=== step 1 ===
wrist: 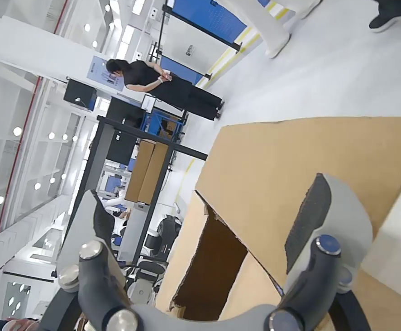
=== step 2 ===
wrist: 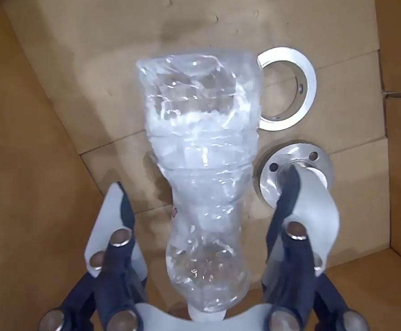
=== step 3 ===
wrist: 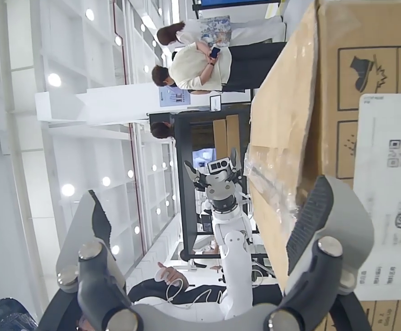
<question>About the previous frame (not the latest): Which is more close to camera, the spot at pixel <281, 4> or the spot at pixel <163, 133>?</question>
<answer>The spot at pixel <163, 133></answer>
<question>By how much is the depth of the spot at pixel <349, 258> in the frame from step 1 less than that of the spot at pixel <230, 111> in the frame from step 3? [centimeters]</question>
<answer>98.1 cm</answer>
